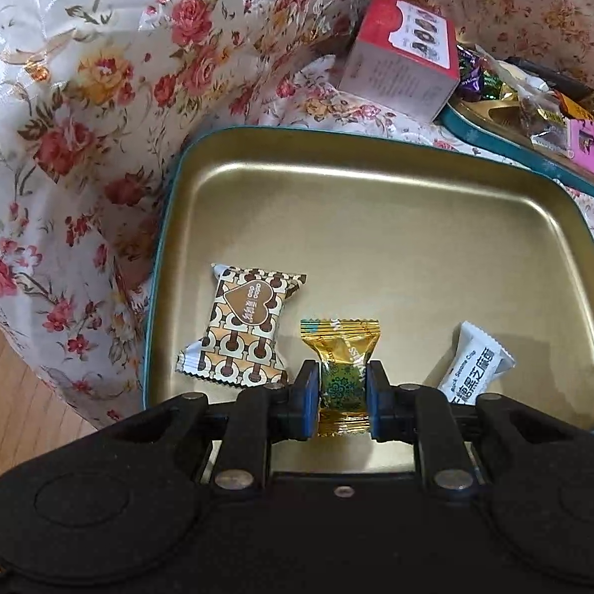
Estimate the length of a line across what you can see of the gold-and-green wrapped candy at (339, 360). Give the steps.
Actual span ≈ 4.9 cm
Edge pixels: (339, 318), (339, 435)
Apparent span = 435 − 318 = 117 px
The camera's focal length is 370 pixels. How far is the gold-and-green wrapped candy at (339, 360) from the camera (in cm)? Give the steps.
Depth = focal length × actual span ÷ apparent span = 370 × 4.9 ÷ 117 = 15.5 cm
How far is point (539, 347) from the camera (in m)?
0.237
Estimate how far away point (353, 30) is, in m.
0.325
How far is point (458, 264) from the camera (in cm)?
25.2
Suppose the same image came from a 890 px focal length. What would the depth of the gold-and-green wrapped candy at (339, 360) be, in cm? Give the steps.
Depth = focal length × actual span ÷ apparent span = 890 × 4.9 ÷ 117 = 37.3 cm
